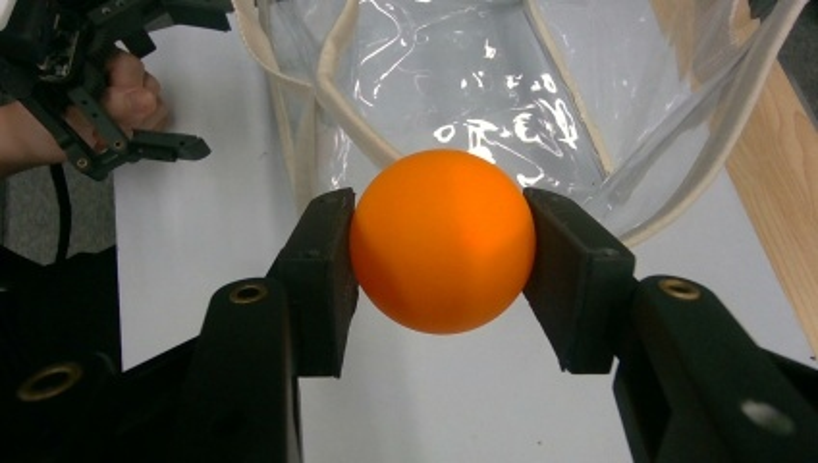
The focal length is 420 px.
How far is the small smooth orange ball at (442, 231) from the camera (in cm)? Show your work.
Actual span ≈ 4.1 cm
Endpoints: (442, 151), (442, 332)
Span in pixels = 332 − 151 = 181 px
Distance = focal length × actual span / span in pixels = 420 × 4.1 / 181 = 9.5 cm
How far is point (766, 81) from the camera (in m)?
0.37
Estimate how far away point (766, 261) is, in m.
0.31
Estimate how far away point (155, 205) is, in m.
0.35
